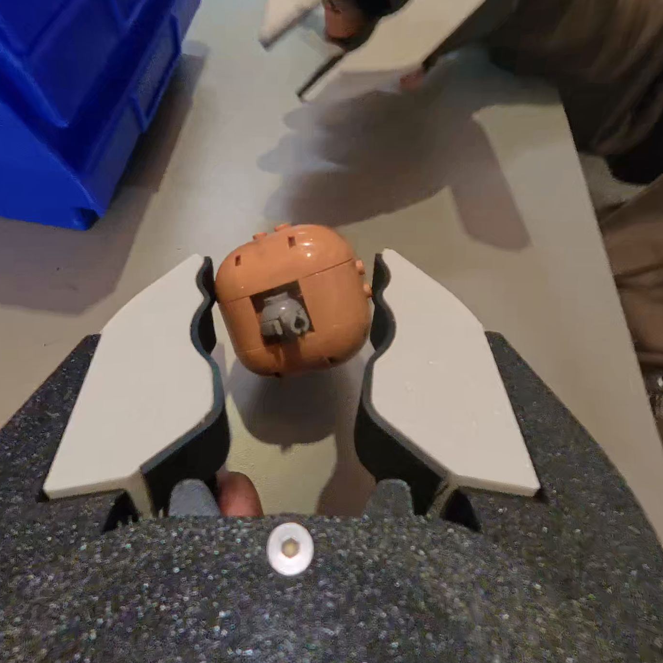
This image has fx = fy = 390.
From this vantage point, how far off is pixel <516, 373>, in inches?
Roughly 3.4 inches
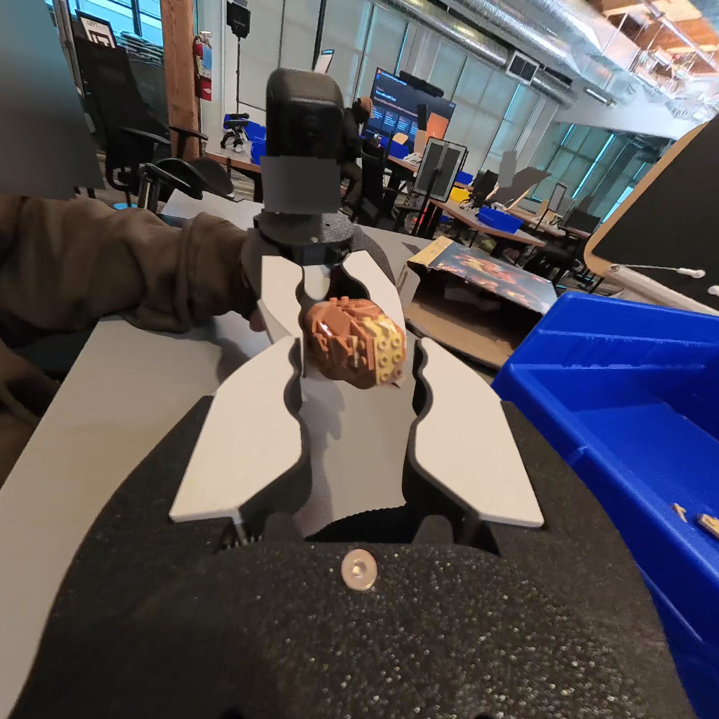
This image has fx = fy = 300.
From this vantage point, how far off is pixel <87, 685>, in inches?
Roughly 1.5 inches
